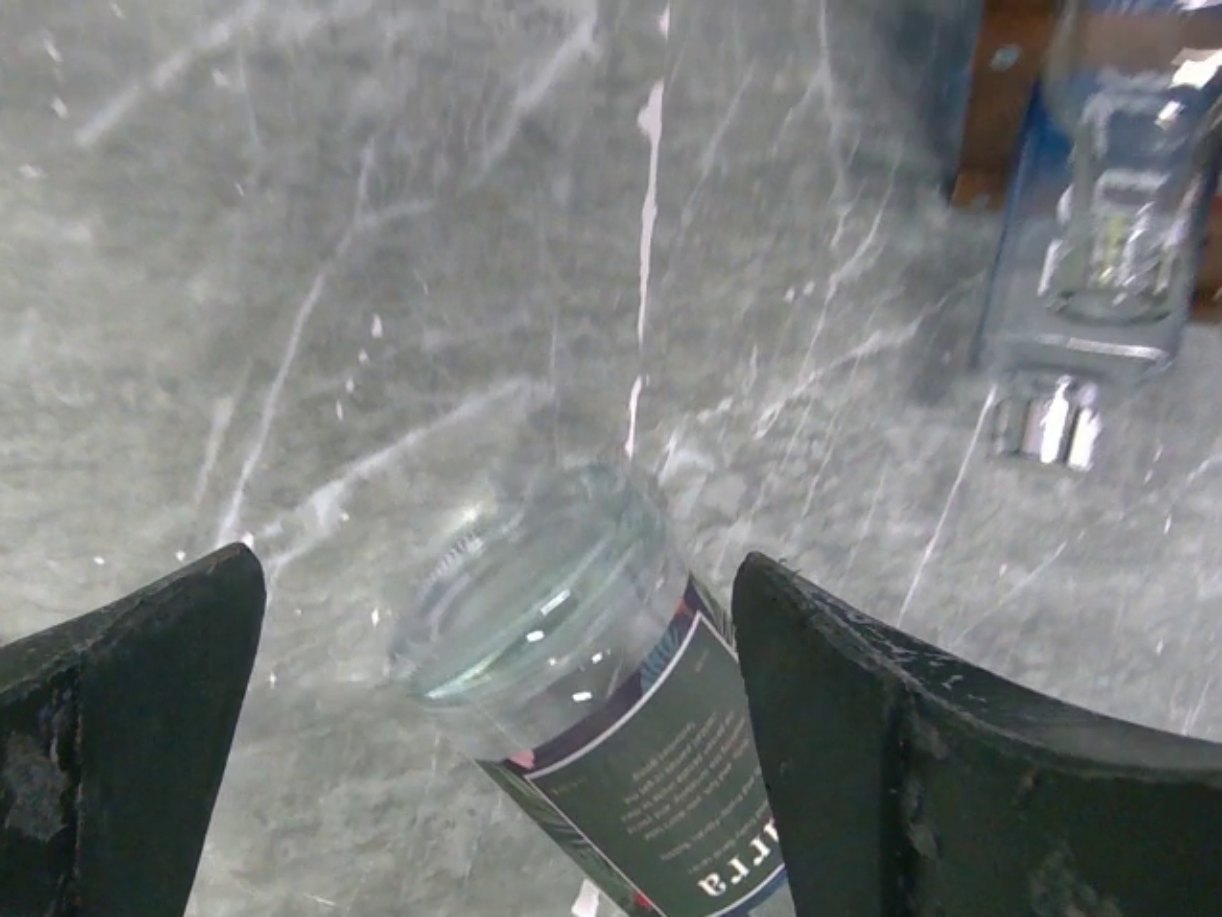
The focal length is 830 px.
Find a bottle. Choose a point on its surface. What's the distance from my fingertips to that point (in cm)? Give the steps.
Where the fingertips would meet: pixel (495, 563), depth ≈ 14.9 cm
Bottle: pixel (1161, 66), depth ≈ 21.8 cm
Forward = object depth − fingertip depth = 21.8 − 14.9 = 6.9 cm
Right of the fingertips ≈ 17.5 cm
Down from the fingertips ≈ -12.4 cm
Straight-line distance = √(forward² + right² + down²) = √(6.9² + 17.5² + (-12.4)²) = 22.5 cm
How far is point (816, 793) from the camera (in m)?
0.105
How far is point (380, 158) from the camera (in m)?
0.277
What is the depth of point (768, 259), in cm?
33.8
